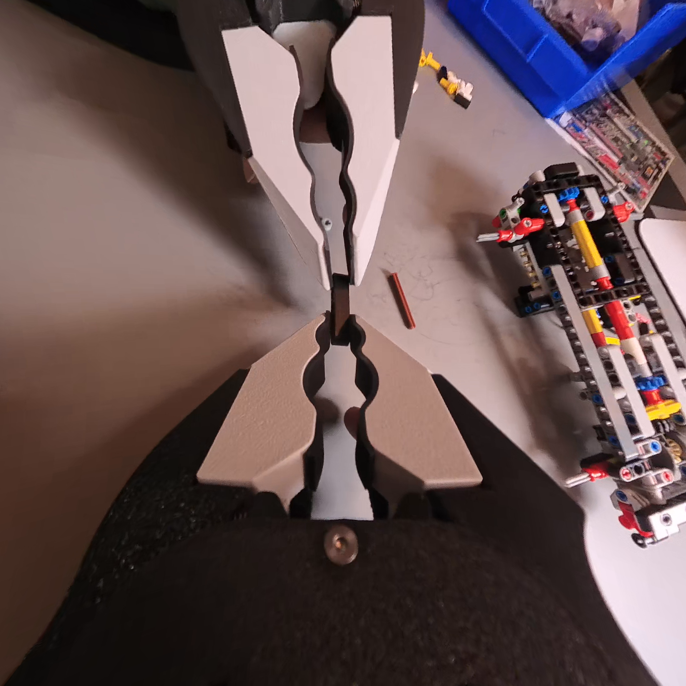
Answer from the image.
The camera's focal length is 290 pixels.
Which is nearest the camera out of the black beam near (340, 302) and the point at (418, 389)?
The point at (418, 389).
Depth check: which is nearer the camera, the blue bin near (556, 48) or the reddish-brown axle near (402, 300)?
The reddish-brown axle.
What is the distance between the camera and the chassis near (601, 334), in mm?
189 mm.
how far away is the point at (71, 185) from the camera in this shot
[mm]
153 mm.
What's the camera depth reading for the printed booklet near (616, 141), in mm?
371 mm.
Compute the depth of the point at (30, 139) in camera coordinates. [mm]
155 mm.
Find the distance between the point at (270, 73) and the camera. [mm]
111 mm.
